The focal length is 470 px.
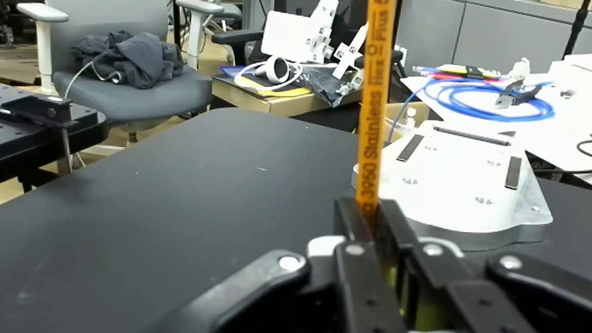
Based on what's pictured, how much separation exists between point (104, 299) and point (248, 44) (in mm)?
1577

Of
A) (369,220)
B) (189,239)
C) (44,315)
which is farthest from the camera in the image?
(189,239)

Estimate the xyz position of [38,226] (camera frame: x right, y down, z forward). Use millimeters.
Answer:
(-217, 51, 392)

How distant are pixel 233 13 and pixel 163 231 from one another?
3.445 m

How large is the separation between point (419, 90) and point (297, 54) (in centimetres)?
79.5

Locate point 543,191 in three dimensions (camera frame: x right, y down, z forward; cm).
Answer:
(27.0, 2.8, 52.3)

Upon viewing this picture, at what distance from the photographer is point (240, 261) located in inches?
14.66

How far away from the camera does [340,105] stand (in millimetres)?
1650

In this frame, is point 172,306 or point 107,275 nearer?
point 172,306

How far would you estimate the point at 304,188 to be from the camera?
490 mm

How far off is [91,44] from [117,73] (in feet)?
0.499

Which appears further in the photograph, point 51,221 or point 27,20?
point 27,20

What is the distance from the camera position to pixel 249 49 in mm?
1805

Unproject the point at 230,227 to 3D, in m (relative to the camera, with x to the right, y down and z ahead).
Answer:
(-0.058, 0.054, 0.415)

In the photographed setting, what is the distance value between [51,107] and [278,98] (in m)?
1.030

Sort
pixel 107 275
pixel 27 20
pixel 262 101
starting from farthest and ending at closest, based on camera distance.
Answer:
pixel 27 20 → pixel 262 101 → pixel 107 275

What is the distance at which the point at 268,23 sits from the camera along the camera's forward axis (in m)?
1.711

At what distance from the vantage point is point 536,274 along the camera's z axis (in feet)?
0.381

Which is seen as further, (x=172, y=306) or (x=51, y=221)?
(x=51, y=221)

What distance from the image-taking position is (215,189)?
18.68 inches

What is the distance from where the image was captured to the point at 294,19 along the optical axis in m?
1.649

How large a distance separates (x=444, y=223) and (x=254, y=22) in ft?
11.598

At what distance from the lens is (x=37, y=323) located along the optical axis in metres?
0.297
